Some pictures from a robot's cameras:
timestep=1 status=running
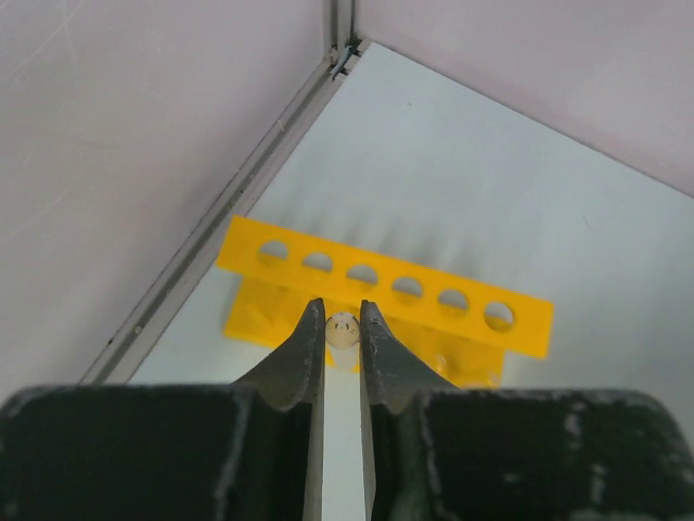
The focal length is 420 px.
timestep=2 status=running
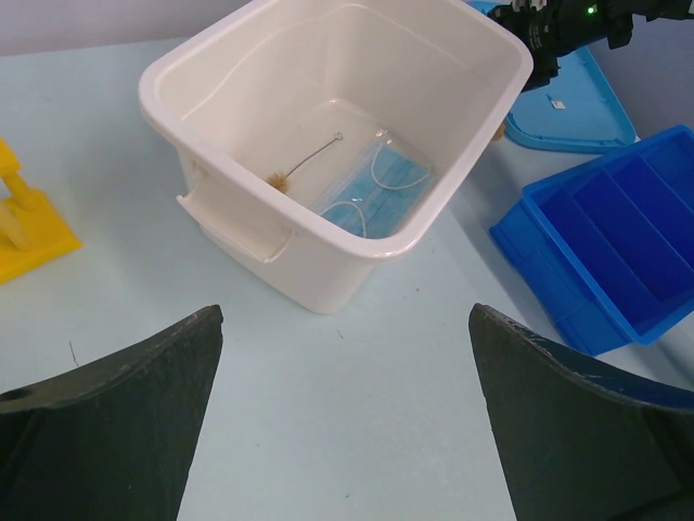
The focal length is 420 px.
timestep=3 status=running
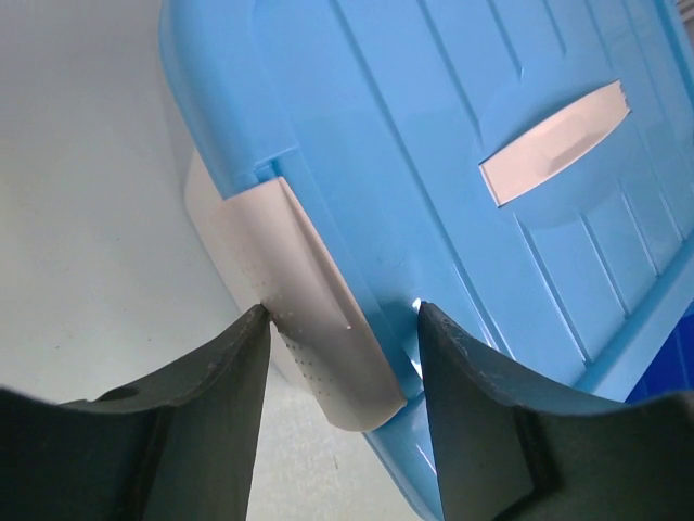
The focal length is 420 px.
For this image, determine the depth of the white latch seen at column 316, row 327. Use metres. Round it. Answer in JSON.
{"result_m": 0.13}
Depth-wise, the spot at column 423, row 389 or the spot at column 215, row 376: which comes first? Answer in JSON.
{"result": "spot at column 215, row 376"}
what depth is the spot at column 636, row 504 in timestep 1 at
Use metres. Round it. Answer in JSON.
{"result_m": 0.03}
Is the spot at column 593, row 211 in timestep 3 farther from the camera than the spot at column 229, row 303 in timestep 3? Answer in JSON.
{"result": false}
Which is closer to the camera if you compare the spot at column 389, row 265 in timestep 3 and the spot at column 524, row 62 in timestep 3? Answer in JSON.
{"result": "spot at column 389, row 265 in timestep 3"}
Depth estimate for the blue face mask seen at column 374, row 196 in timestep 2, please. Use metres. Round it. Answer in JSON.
{"result_m": 0.52}
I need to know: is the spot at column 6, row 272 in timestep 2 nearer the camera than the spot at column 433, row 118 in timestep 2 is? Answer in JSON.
{"result": true}
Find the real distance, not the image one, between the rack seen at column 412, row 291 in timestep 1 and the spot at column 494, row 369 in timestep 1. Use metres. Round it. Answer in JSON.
{"result_m": 0.11}
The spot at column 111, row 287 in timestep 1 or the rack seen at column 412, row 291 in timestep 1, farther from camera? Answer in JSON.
{"result": "spot at column 111, row 287 in timestep 1"}
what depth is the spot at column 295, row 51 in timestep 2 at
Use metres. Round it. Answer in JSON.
{"result_m": 0.45}
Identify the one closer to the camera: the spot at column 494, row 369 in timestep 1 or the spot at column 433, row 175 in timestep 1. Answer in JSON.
{"result": "spot at column 494, row 369 in timestep 1"}
